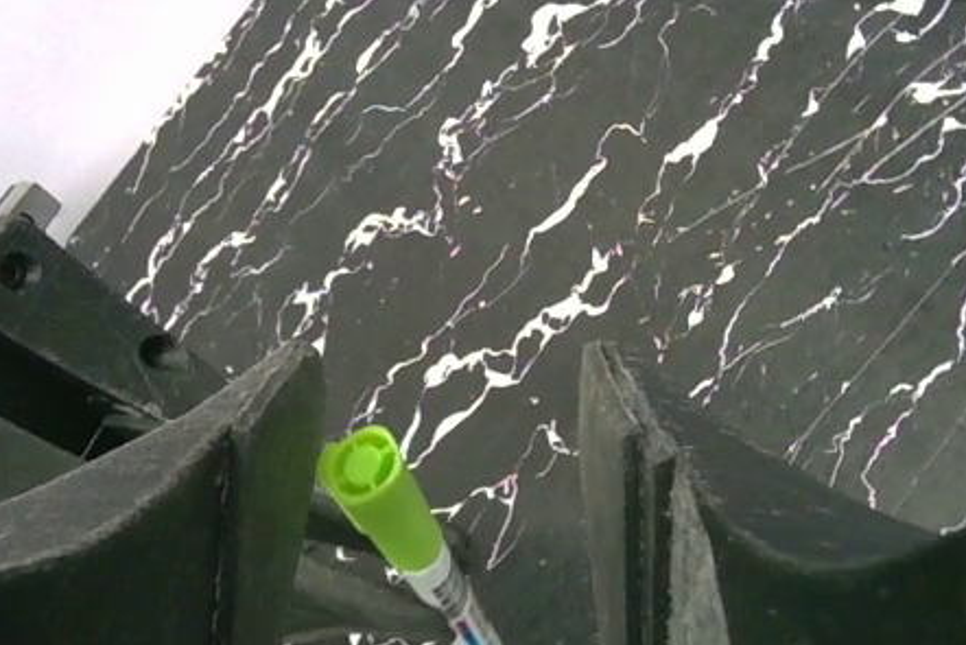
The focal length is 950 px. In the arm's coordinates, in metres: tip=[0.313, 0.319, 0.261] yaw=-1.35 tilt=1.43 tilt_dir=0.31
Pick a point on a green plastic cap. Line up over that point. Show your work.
Green plastic cap: at (368, 482)
Going straight down, the gripper lands at: (844, 592)
Offset right in the picture: about -0.014 m
Offset up in the picture: about -0.017 m (measured parallel to the ground, though from here the point appears above the landing spot)
Picture right, in the arm's axes = (cos(yaw), sin(yaw)) = (cos(-1.35), sin(-1.35)) = (0.219, -0.976)
Picture up, in the arm's axes = (-sin(yaw), cos(yaw)) = (0.976, 0.219)
Move = offset right * picture right + offset up * picture up = -0.014 * (0.219, -0.976) + (-0.017) * (0.976, 0.219) = (-0.020, 0.010) m
Goal = tip + move = (0.313, 0.319) + (-0.020, 0.010) = (0.293, 0.329) m
Distance to move = sqrt((-0.020)^2 + 0.010^2) = 0.022 m
Already lined up (within 0.02 m)? 0.022 >= 0.02, so no
